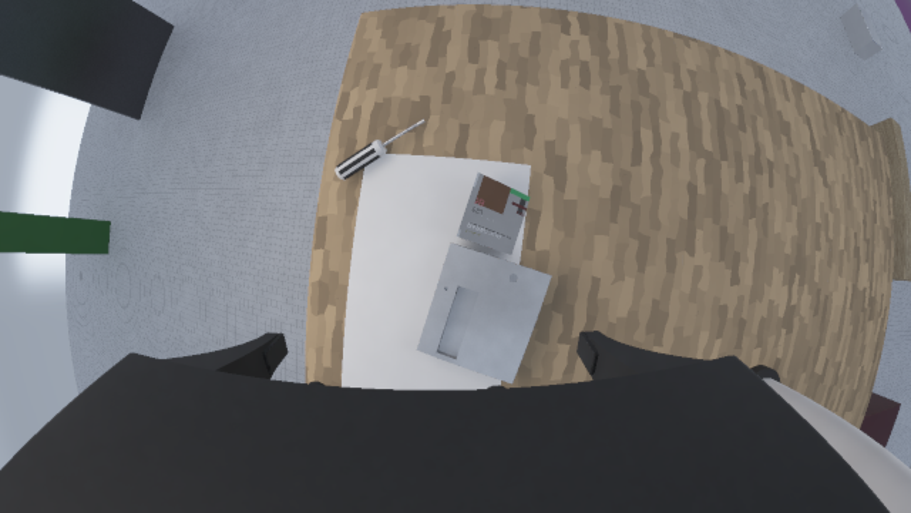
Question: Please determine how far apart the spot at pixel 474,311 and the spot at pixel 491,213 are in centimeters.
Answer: Approximately 11 cm

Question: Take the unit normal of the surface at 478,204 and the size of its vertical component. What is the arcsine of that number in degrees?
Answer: Approximately 53 degrees

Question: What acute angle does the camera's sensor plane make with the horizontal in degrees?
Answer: Approximately 10 degrees

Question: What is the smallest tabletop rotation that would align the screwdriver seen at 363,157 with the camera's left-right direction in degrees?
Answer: Approximately 28 degrees

